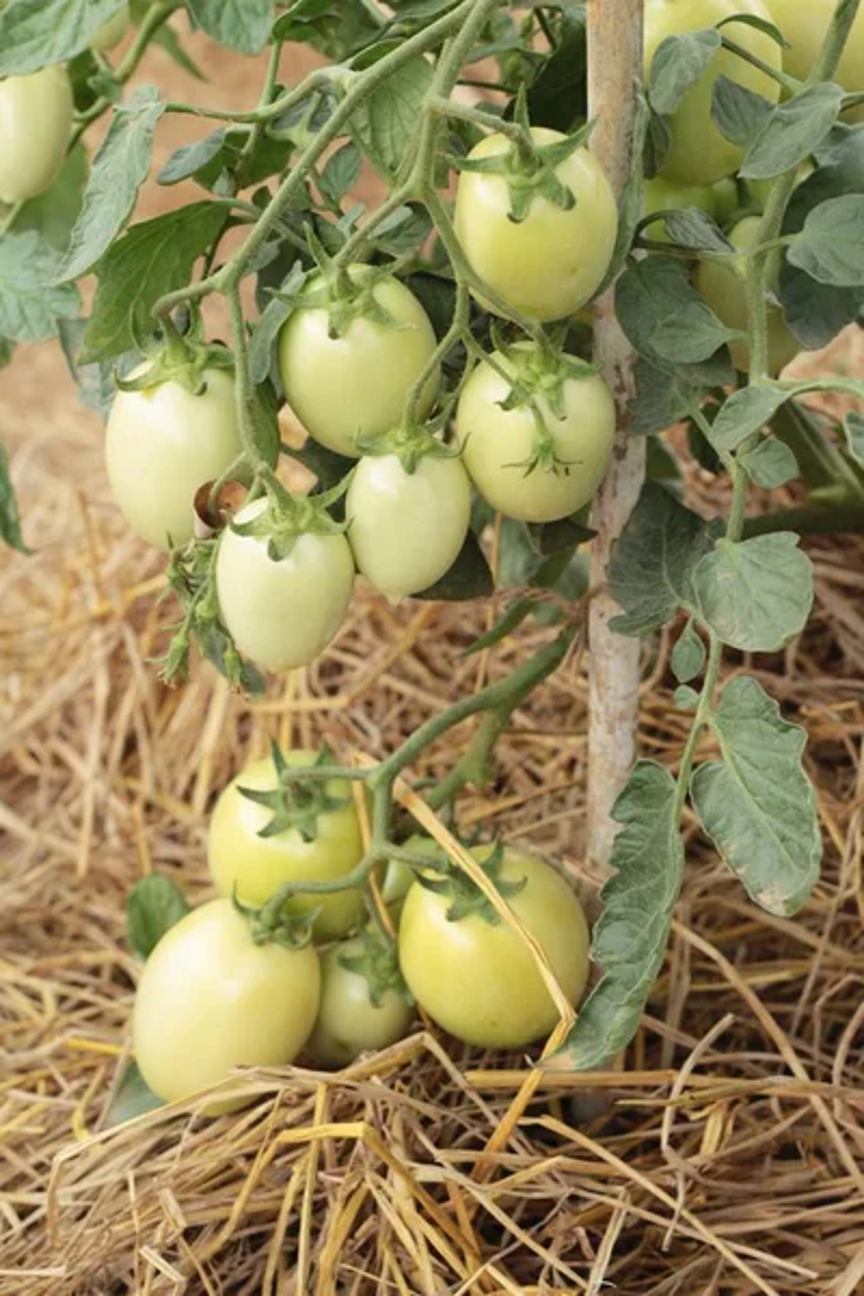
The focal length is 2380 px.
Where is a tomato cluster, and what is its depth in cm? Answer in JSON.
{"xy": [359, 970], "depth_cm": 72.0}
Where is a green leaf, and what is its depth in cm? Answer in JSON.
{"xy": [631, 916], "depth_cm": 59.8}
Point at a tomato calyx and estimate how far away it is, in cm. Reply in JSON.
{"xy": [297, 798], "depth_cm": 71.6}
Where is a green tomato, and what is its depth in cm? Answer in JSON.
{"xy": [219, 1005], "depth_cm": 69.6}
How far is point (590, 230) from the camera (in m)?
0.579
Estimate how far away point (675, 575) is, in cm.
64.2
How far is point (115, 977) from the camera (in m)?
0.868
